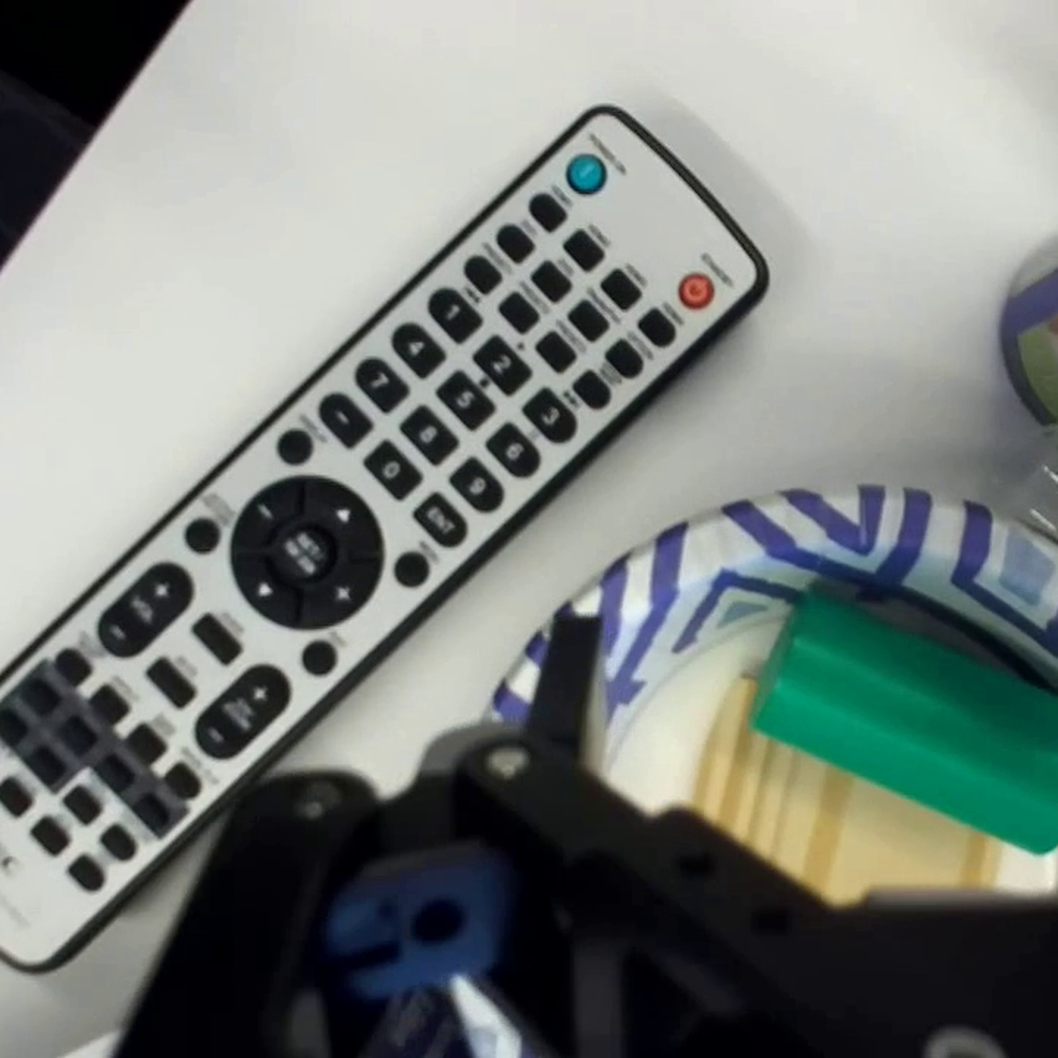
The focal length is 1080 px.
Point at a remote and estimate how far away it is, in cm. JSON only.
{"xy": [448, 420], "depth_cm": 21.2}
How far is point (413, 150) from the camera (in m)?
0.231
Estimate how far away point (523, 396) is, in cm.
21.2
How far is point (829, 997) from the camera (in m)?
0.075
